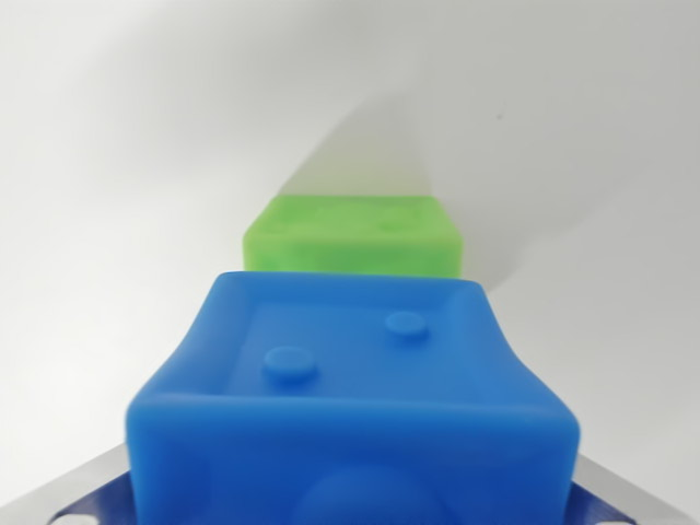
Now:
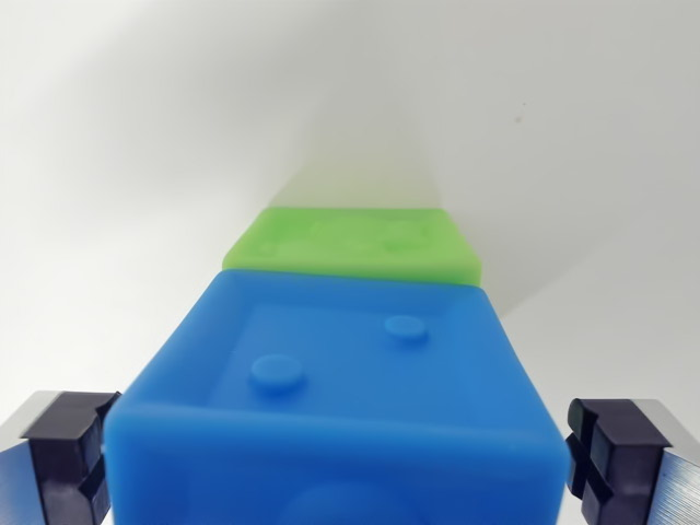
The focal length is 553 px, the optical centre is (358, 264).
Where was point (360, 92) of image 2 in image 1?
[360, 90]
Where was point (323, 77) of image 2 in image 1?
[326, 76]
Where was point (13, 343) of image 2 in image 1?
[43, 316]
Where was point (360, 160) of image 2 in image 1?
[359, 151]
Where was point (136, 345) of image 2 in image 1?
[155, 318]
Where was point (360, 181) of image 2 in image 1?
[359, 170]
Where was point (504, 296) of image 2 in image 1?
[488, 276]
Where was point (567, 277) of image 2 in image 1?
[545, 258]
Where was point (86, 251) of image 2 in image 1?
[112, 232]
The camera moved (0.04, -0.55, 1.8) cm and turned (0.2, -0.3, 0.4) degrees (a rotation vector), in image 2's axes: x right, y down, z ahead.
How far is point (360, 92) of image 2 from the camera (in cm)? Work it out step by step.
Same point in image 1: (360, 90)
Lens distortion: small
With the camera's turn undone = (360, 90) rotated by (-0.2, 0.3, -0.4) degrees = (362, 92)
Parallax in x = 362 - 360 = 2 px, too small to triangulate
Depth by eye ≈ 15.2 cm
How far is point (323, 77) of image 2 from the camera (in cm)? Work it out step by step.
Same point in image 1: (326, 76)
Lens distortion: small
With the camera's turn undone = (326, 76) rotated by (-0.2, 0.3, -0.4) degrees = (328, 78)
Parallax in x = 328 - 323 = 5 px, too small to triangulate
Depth by eye ≈ 15.1 cm
